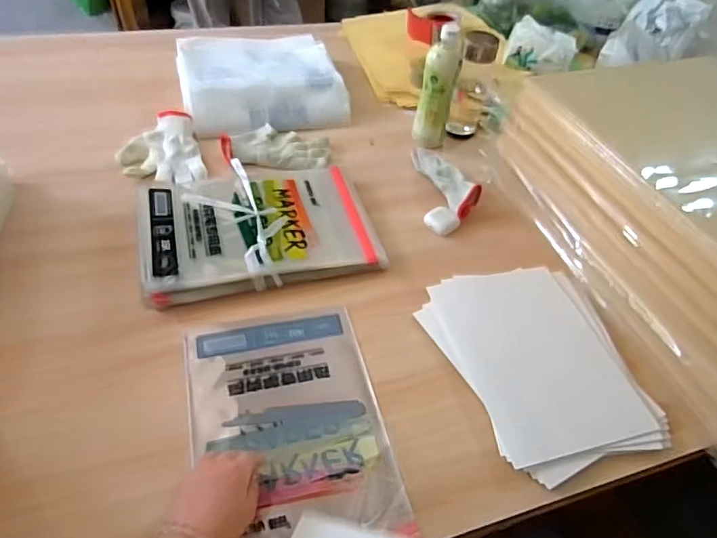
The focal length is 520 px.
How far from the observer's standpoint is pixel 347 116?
1011mm

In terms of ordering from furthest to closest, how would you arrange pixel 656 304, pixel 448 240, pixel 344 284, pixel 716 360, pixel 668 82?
1. pixel 668 82
2. pixel 448 240
3. pixel 344 284
4. pixel 656 304
5. pixel 716 360

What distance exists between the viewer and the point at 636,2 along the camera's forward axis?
1.272m

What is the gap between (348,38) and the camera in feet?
4.193

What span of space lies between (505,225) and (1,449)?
719mm

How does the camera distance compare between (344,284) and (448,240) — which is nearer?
(344,284)

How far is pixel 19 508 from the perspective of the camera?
1.703 feet

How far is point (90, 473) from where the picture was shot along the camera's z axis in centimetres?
55.9

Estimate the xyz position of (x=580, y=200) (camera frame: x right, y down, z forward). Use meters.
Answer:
(0.307, -0.094, 0.727)

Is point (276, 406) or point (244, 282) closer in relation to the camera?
point (276, 406)

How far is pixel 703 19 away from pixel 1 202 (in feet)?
4.544

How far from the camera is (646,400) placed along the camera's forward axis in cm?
63.7

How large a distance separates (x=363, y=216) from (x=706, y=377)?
0.492 m

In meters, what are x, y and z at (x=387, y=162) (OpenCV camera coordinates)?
(0.052, -0.193, 0.946)

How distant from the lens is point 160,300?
0.679m

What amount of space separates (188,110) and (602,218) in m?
0.711

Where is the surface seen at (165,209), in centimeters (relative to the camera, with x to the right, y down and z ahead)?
(-28.4, -8.7, 77.2)

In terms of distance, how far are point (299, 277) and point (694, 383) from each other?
1.671ft

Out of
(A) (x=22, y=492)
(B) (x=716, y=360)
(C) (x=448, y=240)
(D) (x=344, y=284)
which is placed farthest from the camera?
(C) (x=448, y=240)

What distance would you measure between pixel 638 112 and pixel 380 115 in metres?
0.527

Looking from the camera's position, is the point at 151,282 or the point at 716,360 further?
the point at 151,282

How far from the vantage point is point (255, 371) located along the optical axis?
64.0 centimetres

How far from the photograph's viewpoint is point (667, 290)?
62.7cm
